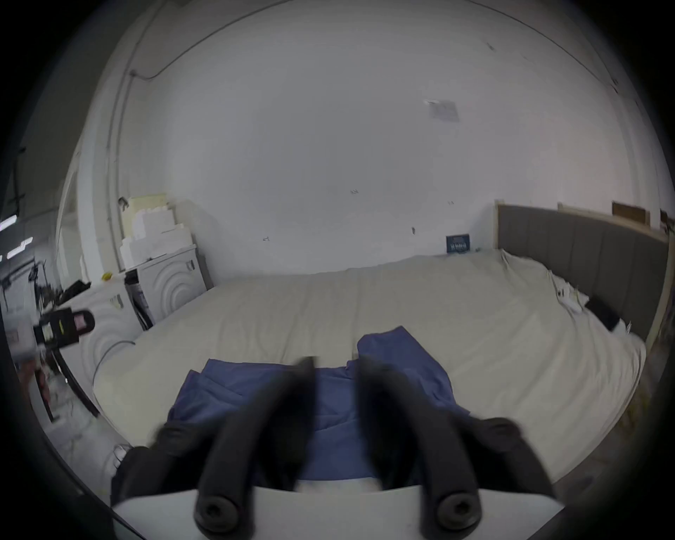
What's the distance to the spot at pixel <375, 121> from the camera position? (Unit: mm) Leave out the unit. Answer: 1014
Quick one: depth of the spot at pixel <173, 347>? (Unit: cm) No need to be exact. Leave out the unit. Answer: 58
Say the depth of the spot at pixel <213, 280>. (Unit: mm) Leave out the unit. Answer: 1506
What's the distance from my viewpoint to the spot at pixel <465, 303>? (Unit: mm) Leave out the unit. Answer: 597
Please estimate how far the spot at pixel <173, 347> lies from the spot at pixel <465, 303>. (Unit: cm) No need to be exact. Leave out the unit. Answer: 112
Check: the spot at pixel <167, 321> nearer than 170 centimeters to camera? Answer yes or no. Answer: Yes
